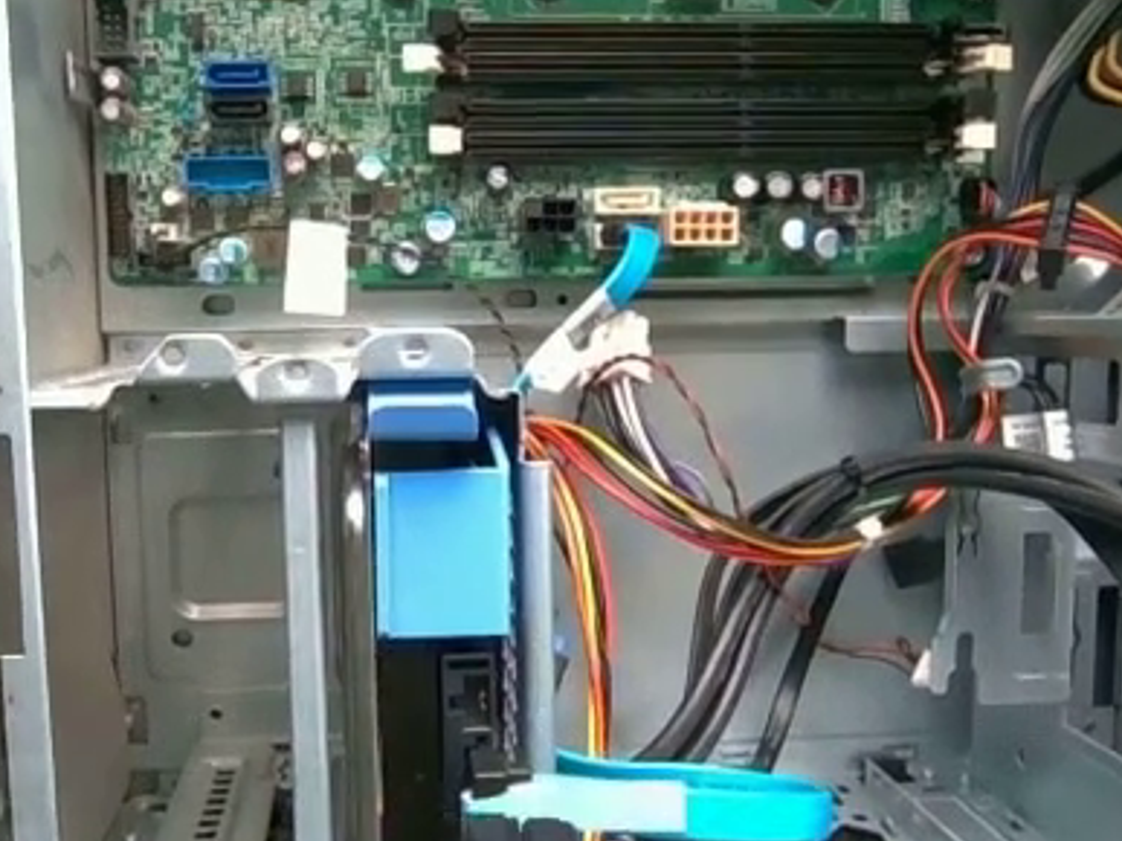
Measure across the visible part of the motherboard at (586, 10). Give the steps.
Physical span ≈ 24.9 cm
Edge pixels: (97, 10), (992, 10)
Apparent span = 992 - 97 = 895 px
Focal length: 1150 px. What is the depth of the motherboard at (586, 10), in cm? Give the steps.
Depth = focal length · physical span / apparent span = 1150 · 24.9 / 895 = 32.0 cm
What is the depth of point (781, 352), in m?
0.34
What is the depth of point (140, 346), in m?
0.33
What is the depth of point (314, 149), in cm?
31.1
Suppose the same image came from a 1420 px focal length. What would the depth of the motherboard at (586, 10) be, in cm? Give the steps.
Depth = focal length · physical span / apparent span = 1420 · 24.9 / 895 = 39.5 cm
